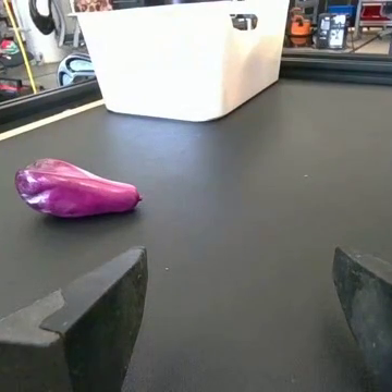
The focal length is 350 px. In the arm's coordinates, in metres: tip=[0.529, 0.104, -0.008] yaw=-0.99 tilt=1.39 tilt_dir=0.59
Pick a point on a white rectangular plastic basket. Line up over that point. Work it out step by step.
White rectangular plastic basket: at (183, 57)
Where the gripper would land: (244, 342)
Error right in the image ≈ -0.031 m
Error up in the image ≈ 0.243 m
Image right, in the arm's axes = (cos(yaw), sin(yaw)) = (cos(-0.99), sin(-0.99)) = (0.549, -0.836)
Image up, in the arm's axes = (-sin(yaw), cos(yaw)) = (0.836, 0.549)
Move = error right · image right + error up · image up = -0.031 · (0.549, -0.836) + 0.243 · (0.836, 0.549) = (0.186, 0.159) m
Target = tip + move = (0.529, 0.104) + (0.186, 0.159) = (0.715, 0.263) m
Length of the move = √(0.186² + 0.159²) = 0.245 m
Lined up already (within 0.02 m)? 0.245 ≥ 0.02, so no
